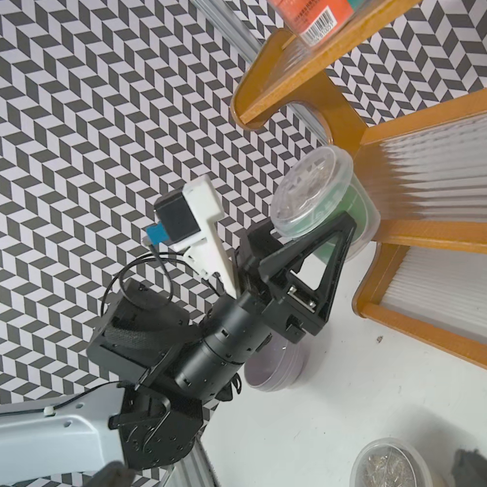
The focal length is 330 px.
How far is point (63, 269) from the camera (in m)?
0.600
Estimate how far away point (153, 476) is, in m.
0.682
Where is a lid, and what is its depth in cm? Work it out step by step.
Pixel: (311, 189)
Edge pixels: (276, 229), (345, 152)
Size in the image = sqrt((345 - 276)^2 + (229 - 152)^2) = 103 px
Physical size: about 7.9 cm
Depth = focal length * physical size / size in the image = 330 * 7.9 / 103 = 25.3 cm
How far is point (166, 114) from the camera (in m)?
0.639
